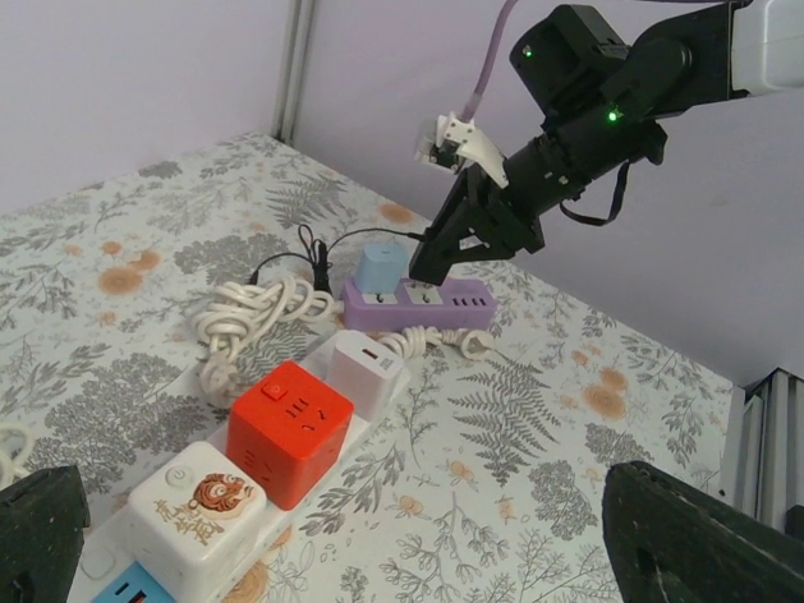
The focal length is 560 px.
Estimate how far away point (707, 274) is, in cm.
62.9
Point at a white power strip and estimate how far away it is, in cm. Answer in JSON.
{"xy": [106, 558], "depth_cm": 31.4}
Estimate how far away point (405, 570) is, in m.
0.373
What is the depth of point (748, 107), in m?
0.543
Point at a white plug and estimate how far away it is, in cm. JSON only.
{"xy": [366, 366], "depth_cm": 40.0}
